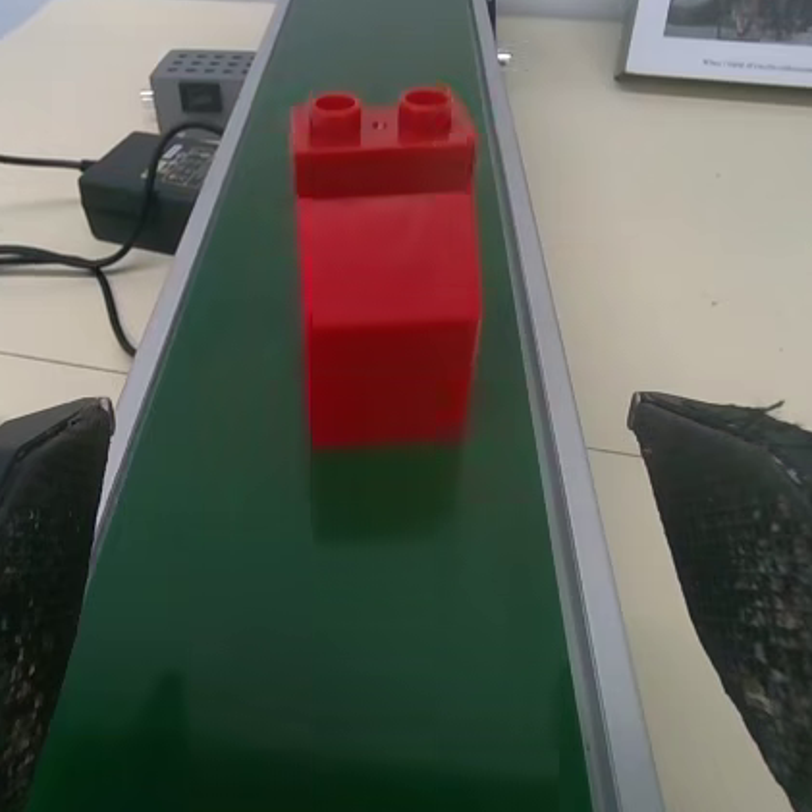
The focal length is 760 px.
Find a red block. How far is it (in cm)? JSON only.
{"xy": [392, 299], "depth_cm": 13.4}
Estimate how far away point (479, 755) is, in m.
0.106
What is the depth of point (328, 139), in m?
0.146
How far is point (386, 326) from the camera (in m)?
0.131
